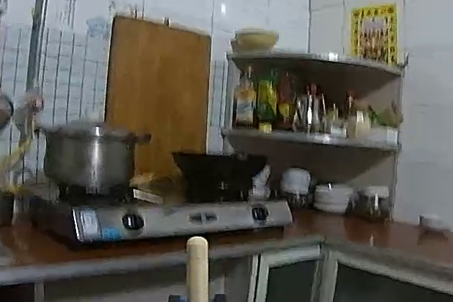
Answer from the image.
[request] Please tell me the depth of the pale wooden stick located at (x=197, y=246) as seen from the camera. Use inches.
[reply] 5.3
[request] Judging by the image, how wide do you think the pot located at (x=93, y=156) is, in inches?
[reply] 6.6
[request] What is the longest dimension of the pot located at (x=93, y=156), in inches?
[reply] 9.4
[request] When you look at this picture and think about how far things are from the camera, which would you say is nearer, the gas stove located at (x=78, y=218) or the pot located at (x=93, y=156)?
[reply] gas stove
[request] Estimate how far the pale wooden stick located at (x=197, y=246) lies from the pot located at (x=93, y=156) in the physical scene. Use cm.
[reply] 100.0
